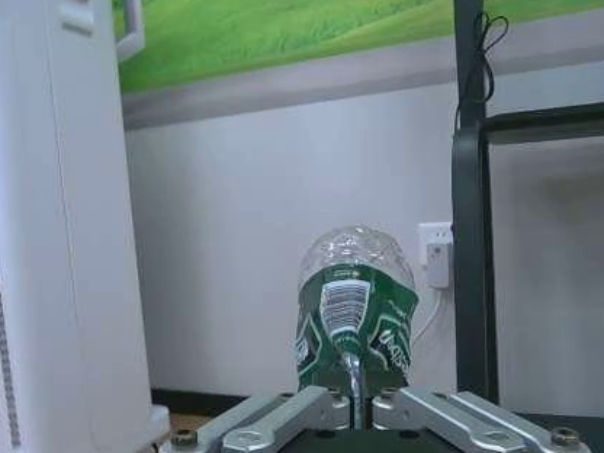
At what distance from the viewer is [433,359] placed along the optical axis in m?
1.071

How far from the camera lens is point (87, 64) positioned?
0.975 m

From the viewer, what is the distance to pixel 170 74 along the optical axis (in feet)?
4.202

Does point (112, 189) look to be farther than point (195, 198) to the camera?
No

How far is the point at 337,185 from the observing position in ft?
3.715

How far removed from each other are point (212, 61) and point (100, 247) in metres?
0.488

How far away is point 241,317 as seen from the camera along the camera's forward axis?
4.106 feet

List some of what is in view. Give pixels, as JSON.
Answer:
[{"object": "bottle", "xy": [353, 312]}]

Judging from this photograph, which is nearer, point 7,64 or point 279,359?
point 7,64

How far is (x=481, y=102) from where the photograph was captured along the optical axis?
0.868 meters

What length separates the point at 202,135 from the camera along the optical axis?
125.9 cm

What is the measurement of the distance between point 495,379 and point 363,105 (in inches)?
22.03

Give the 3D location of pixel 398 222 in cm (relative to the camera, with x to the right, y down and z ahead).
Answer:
(18.5, -0.6, 108.2)

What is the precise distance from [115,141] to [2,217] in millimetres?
265

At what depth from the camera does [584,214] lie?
3.094ft

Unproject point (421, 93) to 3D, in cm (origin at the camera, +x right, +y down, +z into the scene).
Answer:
(22.2, -24.4, 104.9)

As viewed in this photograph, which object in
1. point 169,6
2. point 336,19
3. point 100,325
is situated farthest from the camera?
point 169,6

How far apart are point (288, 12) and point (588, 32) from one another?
0.558 m
